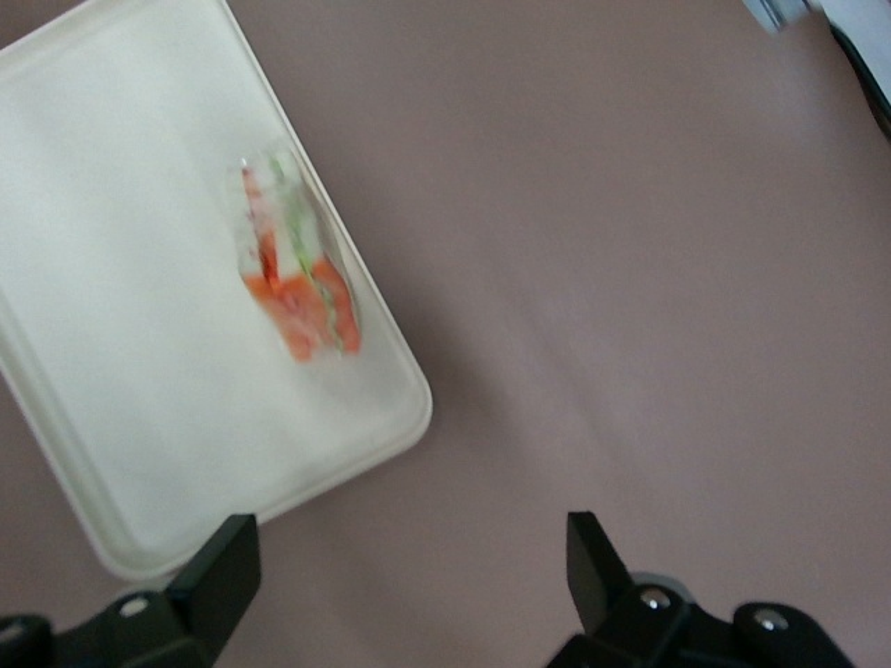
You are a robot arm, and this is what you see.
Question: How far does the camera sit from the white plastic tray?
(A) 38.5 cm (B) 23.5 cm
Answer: A

